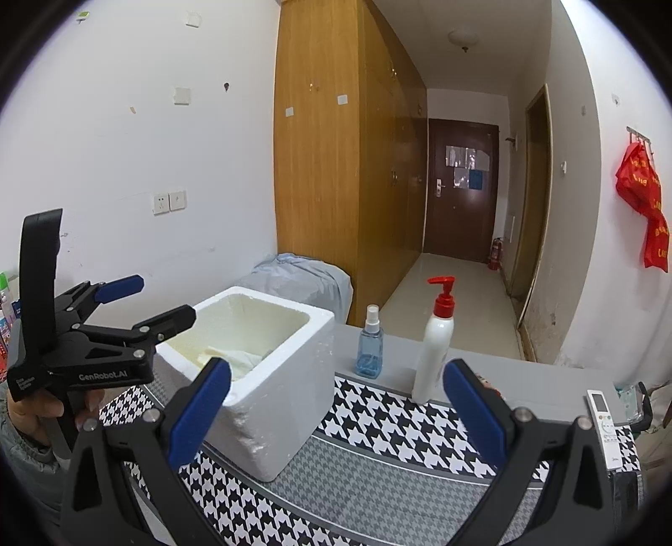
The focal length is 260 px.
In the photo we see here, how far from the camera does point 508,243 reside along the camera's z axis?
2.641 m

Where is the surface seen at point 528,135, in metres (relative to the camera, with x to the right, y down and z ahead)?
(1.871, -1.465, 1.658)

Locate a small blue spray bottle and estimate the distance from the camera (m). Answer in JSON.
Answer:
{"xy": [370, 348], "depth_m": 0.400}

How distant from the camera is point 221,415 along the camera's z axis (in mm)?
182

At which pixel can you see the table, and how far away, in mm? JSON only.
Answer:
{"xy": [524, 373], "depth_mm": 379}

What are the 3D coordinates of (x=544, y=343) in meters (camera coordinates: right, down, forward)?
(1.297, 0.357, 1.186)

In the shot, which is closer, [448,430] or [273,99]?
[448,430]

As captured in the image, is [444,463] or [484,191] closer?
[444,463]

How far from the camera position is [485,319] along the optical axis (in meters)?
1.967

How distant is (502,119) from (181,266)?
13.082ft

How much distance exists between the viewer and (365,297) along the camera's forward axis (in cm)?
173.7

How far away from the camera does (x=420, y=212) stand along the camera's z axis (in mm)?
3168

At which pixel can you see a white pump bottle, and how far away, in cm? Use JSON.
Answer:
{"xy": [434, 348], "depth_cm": 31.6}

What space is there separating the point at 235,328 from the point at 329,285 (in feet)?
3.401

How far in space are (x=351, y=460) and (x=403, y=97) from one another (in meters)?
2.531

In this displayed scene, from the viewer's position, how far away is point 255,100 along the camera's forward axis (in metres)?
1.189

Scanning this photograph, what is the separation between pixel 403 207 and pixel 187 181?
1862 millimetres

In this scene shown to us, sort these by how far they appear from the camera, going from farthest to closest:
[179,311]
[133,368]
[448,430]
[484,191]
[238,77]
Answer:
[484,191] > [238,77] > [448,430] > [179,311] > [133,368]

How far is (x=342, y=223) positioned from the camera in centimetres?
144.1

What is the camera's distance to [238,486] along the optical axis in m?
0.225

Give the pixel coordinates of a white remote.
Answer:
(605,420)

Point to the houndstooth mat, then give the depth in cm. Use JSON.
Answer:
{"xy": [378, 424], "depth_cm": 32.6}
